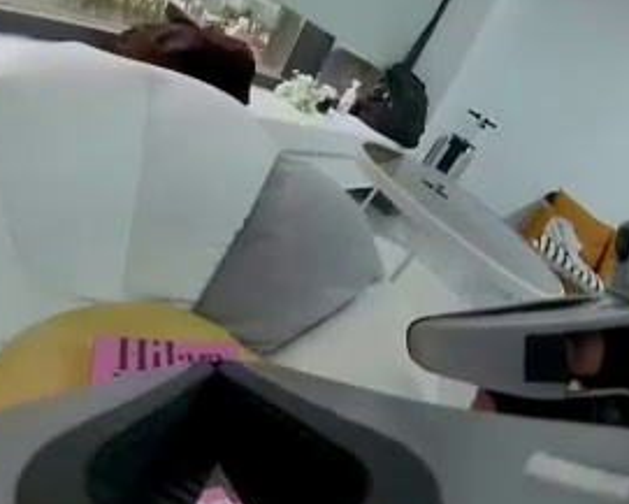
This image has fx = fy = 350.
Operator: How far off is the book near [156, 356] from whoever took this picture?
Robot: Roughly 13.4in from the viewpoint.
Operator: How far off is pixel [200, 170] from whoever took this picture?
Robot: Roughly 19.1in from the viewpoint.
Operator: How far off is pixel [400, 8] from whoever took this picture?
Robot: Roughly 57.5in from the viewpoint.
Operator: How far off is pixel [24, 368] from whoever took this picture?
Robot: Roughly 11.5in from the viewpoint.
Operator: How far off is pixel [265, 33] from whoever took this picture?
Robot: Roughly 45.4in from the viewpoint.
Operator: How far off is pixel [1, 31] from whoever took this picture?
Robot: Roughly 17.6in from the viewpoint.
